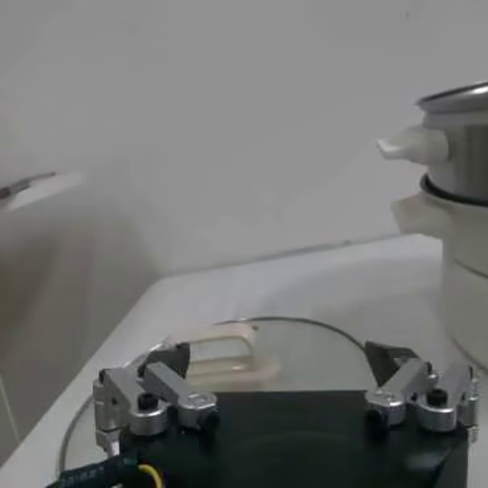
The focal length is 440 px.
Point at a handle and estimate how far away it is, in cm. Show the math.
Location: (418, 146)
Edges: (381, 139), (448, 149)
Apparent size = √((448 - 381)² + (149 - 139)²) = 68 px
Real size ≈ 5.4 cm
Distance = focal length · real size / apparent size = 440 · 5.4 / 68 = 34.9 cm
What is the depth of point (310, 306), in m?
0.541
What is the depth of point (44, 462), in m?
0.359
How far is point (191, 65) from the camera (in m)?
0.665
